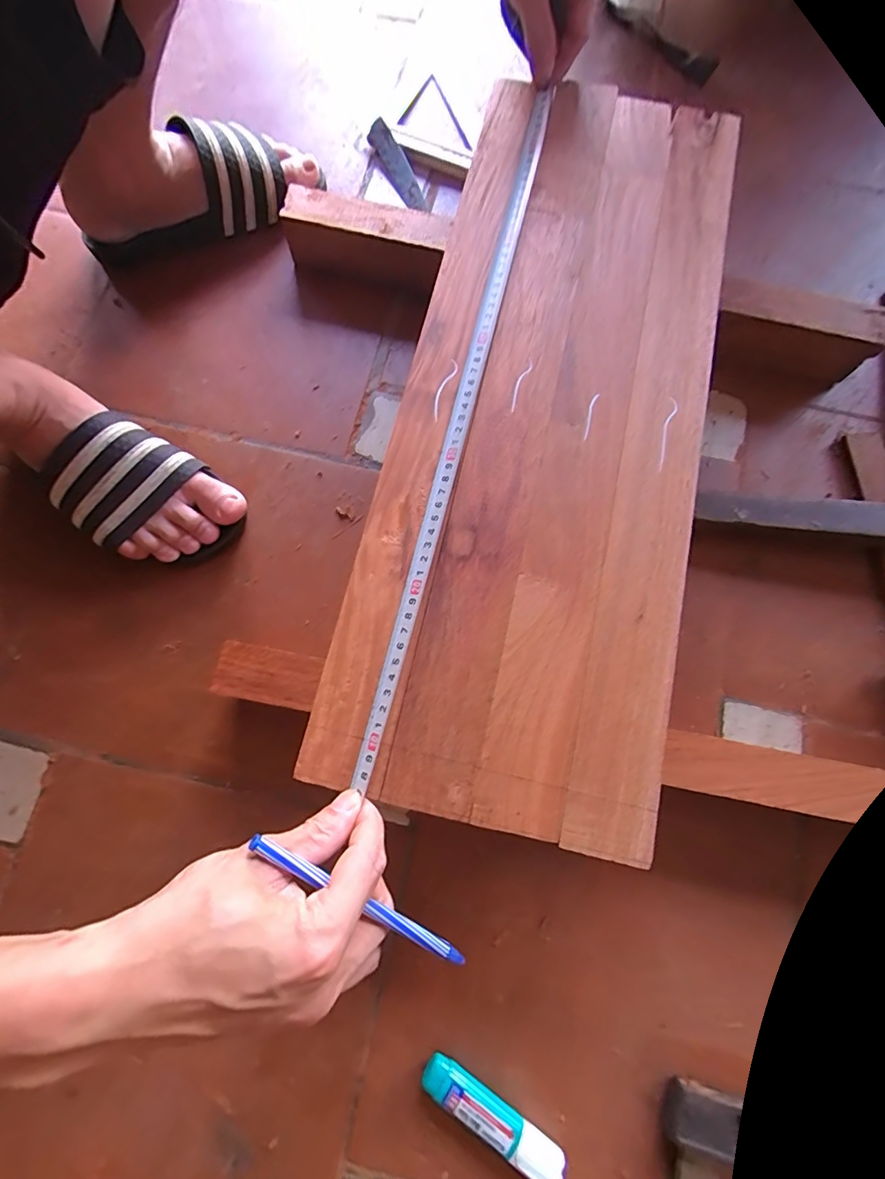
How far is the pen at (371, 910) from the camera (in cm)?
23.3
